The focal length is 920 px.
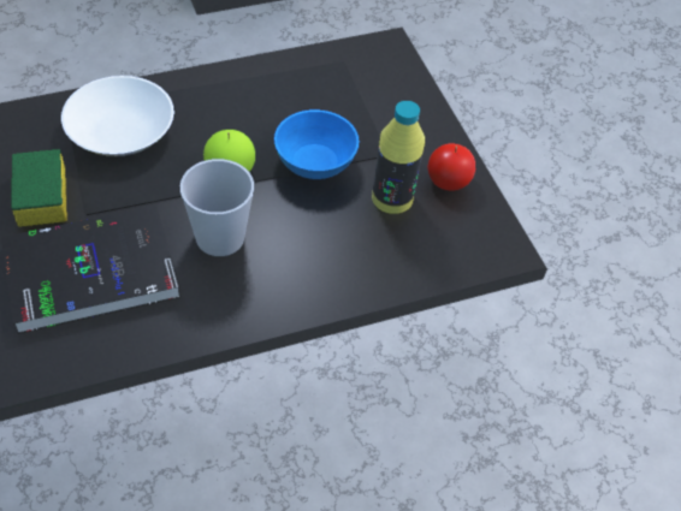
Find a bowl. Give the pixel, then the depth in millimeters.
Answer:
(117, 116), 1318 millimeters

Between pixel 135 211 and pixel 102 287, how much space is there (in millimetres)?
127

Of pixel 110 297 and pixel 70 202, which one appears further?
pixel 70 202

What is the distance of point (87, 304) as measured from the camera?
3.603 ft

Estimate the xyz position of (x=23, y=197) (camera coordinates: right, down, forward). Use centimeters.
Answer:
(-41.0, -7.5, 117.2)

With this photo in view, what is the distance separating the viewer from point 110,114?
4.326 feet

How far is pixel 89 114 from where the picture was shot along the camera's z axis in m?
1.308

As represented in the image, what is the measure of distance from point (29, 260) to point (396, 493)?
107.5cm

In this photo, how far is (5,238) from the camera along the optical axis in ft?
3.775

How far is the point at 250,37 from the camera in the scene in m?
2.805

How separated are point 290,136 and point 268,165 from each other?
0.169 ft

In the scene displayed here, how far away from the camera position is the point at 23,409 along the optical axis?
104.5cm

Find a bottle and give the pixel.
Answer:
[398, 160]

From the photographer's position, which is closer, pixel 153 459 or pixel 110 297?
pixel 110 297

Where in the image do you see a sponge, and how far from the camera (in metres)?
(39, 188), 1.183 metres

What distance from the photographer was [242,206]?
1107 mm

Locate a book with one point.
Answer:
(88, 268)

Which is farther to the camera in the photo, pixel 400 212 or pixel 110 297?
pixel 400 212

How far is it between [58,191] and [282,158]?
29.8cm

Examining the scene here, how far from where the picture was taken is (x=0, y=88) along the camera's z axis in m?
2.602

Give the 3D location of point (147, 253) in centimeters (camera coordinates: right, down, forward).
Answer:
(-24.4, -0.3, 115.2)
